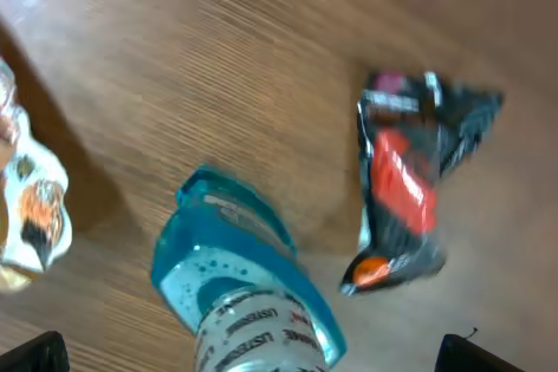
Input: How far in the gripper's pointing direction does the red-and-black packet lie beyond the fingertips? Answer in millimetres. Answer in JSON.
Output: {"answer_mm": 136}
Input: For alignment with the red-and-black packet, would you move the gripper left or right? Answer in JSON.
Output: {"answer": "right"}
